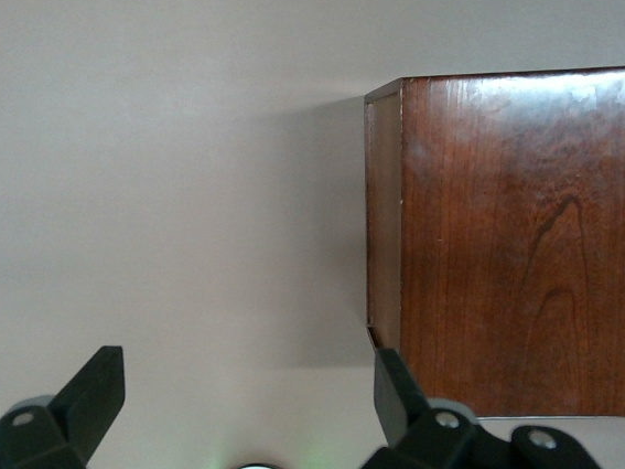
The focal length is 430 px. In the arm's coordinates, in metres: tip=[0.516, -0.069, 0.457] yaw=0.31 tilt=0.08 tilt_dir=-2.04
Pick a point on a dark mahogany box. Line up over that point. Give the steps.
Dark mahogany box: pixel (504, 238)
Spot straight below the gripper: (286, 206)
Gap right in the image ≈ 0.213 m
Gap up in the image ≈ -0.004 m
Image right, in the arm's axes = (cos(yaw), sin(yaw)) = (cos(0.31), sin(0.31)) = (0.952, 0.305)
Image up, in the arm's axes = (-sin(yaw), cos(yaw)) = (-0.305, 0.952)
Move = gap right × image right + gap up × image up = 0.213 × (0.952, 0.305) + (-0.004) × (-0.305, 0.952) = (0.204, 0.061) m
New position = tip + move = (0.516, -0.069) + (0.204, 0.061) = (0.720, -0.008) m
Distance to move = √(0.204² + 0.061²) = 0.213 m
Lined up to begin with (within 0.02 m)? 0.213 ≥ 0.02, so no
